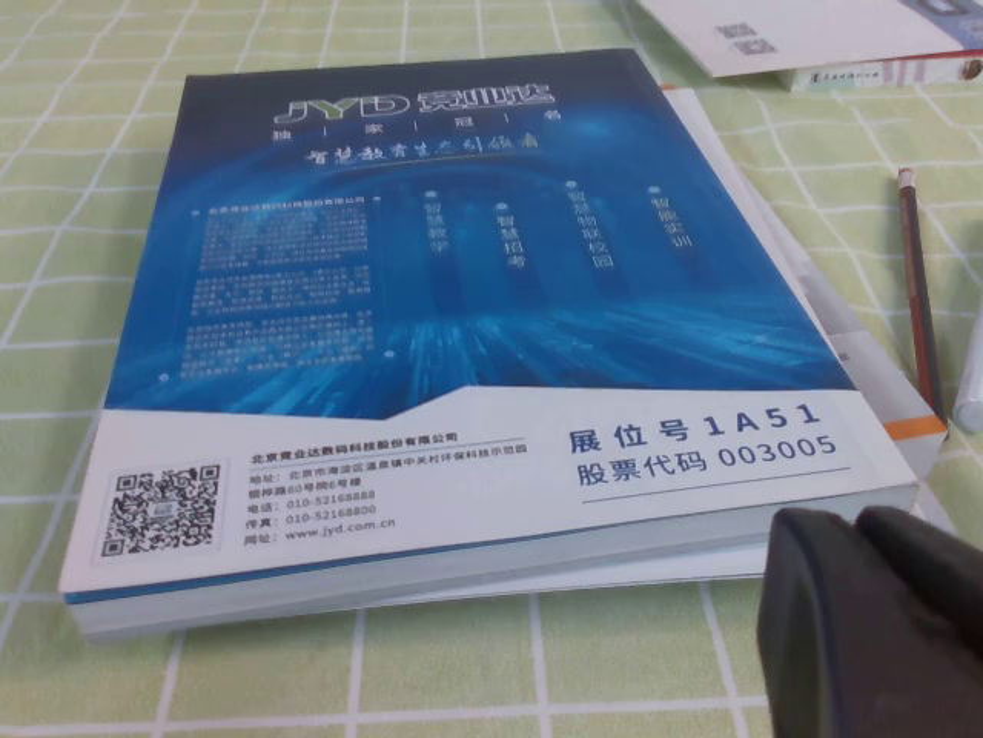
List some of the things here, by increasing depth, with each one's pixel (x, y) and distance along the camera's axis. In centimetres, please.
1. blue and white book: [407, 329], 29.0 cm
2. brown pencil: [928, 377], 31.8 cm

